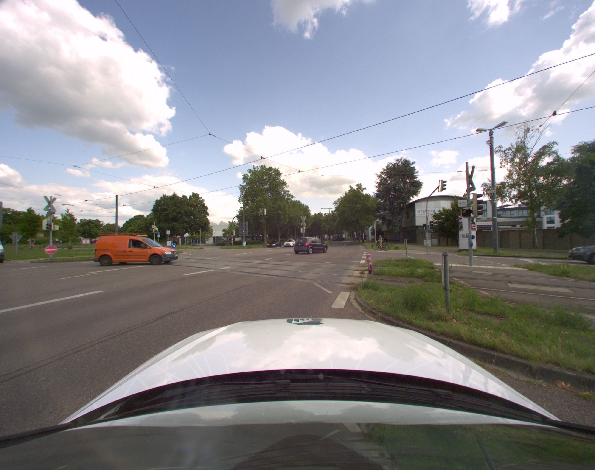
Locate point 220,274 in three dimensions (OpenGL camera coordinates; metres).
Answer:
(-3.36, -1.69, -9.22)

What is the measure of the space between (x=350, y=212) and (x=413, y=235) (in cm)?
1520

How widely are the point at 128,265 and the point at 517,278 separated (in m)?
18.6

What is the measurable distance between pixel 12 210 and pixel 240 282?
101 metres

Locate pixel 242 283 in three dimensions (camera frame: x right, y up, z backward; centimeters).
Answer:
(-193, -161, -726)

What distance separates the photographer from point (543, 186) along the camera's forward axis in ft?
71.9

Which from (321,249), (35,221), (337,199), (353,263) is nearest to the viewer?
(353,263)

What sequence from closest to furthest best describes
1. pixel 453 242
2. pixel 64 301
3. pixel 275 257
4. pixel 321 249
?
1. pixel 64 301
2. pixel 275 257
3. pixel 321 249
4. pixel 453 242

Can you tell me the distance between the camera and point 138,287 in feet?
22.7

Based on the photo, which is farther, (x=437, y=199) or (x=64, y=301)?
(x=437, y=199)

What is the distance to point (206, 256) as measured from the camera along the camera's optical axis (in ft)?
64.4

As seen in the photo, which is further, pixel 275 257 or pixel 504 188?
pixel 504 188

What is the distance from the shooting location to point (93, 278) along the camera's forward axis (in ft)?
28.4

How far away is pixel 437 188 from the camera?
17.7 metres

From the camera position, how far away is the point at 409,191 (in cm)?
4393

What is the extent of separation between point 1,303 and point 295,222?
5951 cm

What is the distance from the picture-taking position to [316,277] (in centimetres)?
848

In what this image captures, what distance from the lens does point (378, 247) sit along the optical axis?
25943mm

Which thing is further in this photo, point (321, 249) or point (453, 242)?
point (453, 242)

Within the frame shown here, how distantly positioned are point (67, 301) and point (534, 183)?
115 ft

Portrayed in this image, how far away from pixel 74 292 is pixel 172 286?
2515 mm

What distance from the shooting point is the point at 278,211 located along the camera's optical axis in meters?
47.1

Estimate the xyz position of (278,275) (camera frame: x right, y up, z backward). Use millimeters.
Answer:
(-988, -1711, -9296)
